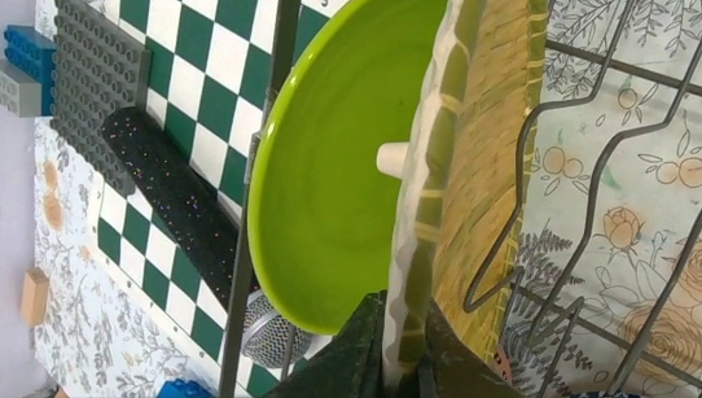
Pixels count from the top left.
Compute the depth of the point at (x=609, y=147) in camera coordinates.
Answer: Close to 24.1 centimeters.
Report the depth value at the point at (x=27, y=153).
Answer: Roughly 62.1 centimeters.
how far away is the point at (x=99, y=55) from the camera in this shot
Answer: Estimated at 47.4 centimeters.
